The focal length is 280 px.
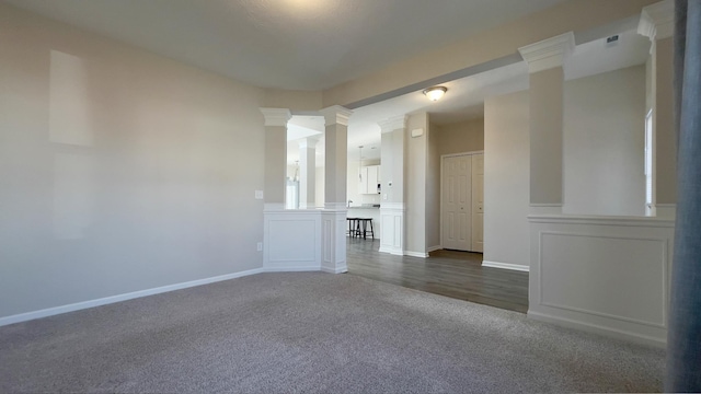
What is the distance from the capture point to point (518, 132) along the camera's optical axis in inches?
173

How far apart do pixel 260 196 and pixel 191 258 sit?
1248 millimetres

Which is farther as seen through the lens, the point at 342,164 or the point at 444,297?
the point at 342,164

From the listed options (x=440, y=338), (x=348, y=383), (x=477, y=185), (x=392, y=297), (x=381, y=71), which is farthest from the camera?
(x=477, y=185)

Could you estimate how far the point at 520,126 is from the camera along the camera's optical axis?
14.4 feet

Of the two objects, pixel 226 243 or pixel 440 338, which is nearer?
pixel 440 338

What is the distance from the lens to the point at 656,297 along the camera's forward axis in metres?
2.02

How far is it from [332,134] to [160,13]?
2.39 meters

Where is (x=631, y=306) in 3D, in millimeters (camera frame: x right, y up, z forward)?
(2135, -836, 2098)

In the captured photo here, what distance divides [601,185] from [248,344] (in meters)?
4.67

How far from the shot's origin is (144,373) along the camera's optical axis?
1.64 m

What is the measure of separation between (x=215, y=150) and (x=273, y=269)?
1.91 metres

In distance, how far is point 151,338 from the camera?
2.07 m

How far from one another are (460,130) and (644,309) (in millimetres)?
4646

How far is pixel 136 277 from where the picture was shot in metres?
3.02

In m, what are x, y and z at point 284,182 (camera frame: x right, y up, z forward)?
(-1.04, 0.23, 4.34)

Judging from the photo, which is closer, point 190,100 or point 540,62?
point 540,62

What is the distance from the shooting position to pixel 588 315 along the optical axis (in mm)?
2238

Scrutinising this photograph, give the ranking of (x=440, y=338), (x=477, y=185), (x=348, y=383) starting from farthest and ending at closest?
1. (x=477, y=185)
2. (x=440, y=338)
3. (x=348, y=383)

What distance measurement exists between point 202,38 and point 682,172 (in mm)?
3670

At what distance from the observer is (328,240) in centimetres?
423

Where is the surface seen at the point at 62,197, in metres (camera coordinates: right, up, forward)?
(-2.71, -0.01, 2.60)

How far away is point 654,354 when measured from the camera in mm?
1888
